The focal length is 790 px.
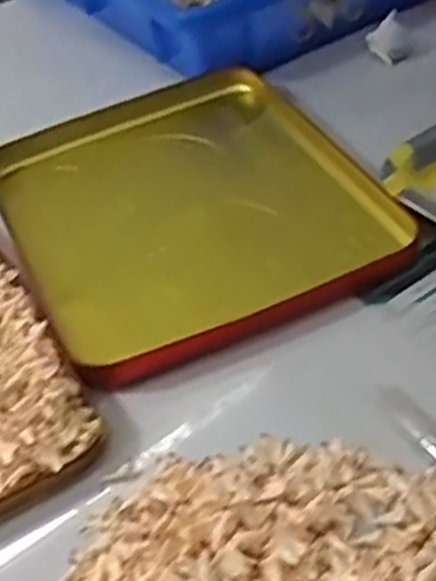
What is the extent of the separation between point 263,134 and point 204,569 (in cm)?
33.6

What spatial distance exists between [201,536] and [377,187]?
242 millimetres

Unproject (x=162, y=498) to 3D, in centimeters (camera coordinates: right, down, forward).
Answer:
(-2.3, 8.7, 32.5)

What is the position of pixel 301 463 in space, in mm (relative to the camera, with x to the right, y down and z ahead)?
(36, 75, 334)

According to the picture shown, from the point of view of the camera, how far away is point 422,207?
43.7 cm

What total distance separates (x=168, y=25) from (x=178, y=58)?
0.023 m

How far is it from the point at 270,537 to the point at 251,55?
0.393 m

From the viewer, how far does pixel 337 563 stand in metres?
0.294

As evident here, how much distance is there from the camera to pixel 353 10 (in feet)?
2.072

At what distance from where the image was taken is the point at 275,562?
290 mm

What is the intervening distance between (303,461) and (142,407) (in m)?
0.091

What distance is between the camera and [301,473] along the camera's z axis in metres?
0.326

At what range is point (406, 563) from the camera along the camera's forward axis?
28.2 centimetres

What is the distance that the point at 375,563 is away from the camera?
0.932 feet

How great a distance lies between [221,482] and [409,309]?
0.467 ft

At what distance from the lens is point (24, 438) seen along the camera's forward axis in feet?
1.162

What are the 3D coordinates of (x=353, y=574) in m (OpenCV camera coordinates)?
(0.051, 0.108, 0.286)

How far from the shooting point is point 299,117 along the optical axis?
54.1 centimetres
